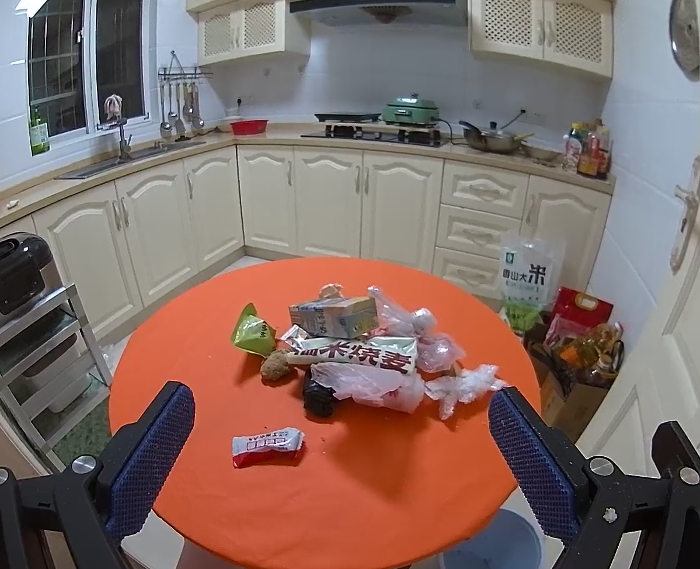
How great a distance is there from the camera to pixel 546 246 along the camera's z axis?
5.117 feet

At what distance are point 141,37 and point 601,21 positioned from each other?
2.721 m

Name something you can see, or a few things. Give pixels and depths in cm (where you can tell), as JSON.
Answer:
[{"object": "long white wrapper", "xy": [356, 353]}, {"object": "black scrap", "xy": [318, 399], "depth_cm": 43.1}, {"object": "flattened drink carton", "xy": [333, 315]}, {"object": "green packet", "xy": [253, 331], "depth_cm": 49.8}, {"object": "round tabletop", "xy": [369, 507], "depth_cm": 31.6}]

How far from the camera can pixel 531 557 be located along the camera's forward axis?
1.959ft

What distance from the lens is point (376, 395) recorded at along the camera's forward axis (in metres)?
0.410

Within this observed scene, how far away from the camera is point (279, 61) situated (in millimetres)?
2285

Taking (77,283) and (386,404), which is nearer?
(386,404)

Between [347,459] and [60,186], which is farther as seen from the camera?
[60,186]

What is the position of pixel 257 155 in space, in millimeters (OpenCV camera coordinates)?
(-544, -762, 2050)

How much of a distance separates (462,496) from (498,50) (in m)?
1.904

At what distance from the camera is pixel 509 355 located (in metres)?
0.519

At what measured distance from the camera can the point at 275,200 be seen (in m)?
2.139

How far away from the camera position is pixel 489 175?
159.0cm

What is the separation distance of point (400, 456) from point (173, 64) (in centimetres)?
272.2

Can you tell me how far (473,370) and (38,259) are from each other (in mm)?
1031

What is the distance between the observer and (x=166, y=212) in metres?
1.739

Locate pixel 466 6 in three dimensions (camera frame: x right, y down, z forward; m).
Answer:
(0.618, -1.453, 1.465)

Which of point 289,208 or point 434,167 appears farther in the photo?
point 289,208
